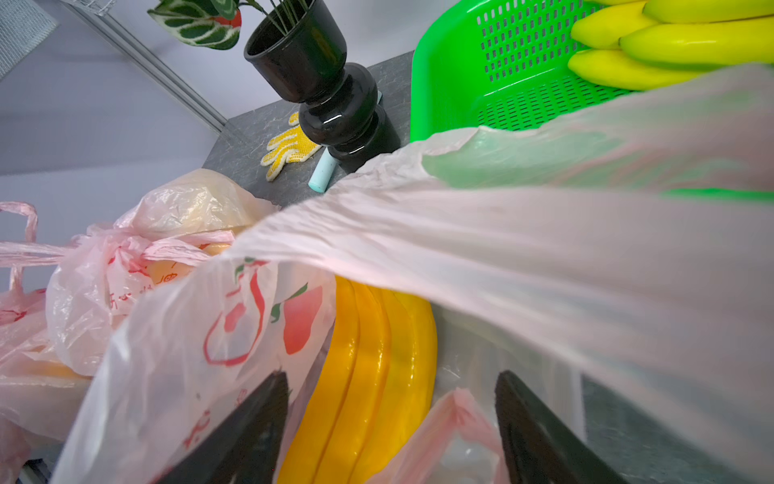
The banana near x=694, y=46 would end up on which side, left or right, if the picture were turned through 180°?
Answer:
left
With the camera's rightward direction counted as positive, is the sideways correction the gripper needs to line up with the banana negative or positive?
Answer:
positive
